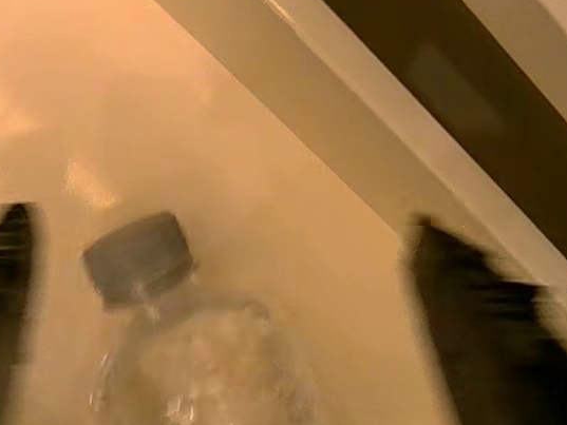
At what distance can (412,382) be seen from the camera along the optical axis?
281mm

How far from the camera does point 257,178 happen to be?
0.829 feet

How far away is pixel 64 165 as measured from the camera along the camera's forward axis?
0.229 metres

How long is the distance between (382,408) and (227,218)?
0.101m

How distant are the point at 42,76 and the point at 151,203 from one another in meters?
0.057

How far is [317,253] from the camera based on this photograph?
26.3 cm

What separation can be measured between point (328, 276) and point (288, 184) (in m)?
0.039

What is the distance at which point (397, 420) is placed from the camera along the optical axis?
0.281 metres

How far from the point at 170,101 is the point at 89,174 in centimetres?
3.8

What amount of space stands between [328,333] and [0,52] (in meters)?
0.158

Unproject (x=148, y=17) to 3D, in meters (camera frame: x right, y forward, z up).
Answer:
(-0.047, 0.234, 0.066)

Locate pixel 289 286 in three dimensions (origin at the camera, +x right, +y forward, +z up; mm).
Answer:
(1, 261, -28)

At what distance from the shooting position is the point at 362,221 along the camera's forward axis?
26.7cm

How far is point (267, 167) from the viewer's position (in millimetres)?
253

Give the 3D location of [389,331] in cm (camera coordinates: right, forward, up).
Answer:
(4.0, 27.6, -4.7)

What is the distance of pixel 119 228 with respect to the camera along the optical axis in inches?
9.40

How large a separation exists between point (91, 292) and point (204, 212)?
0.050m

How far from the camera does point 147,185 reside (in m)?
0.240
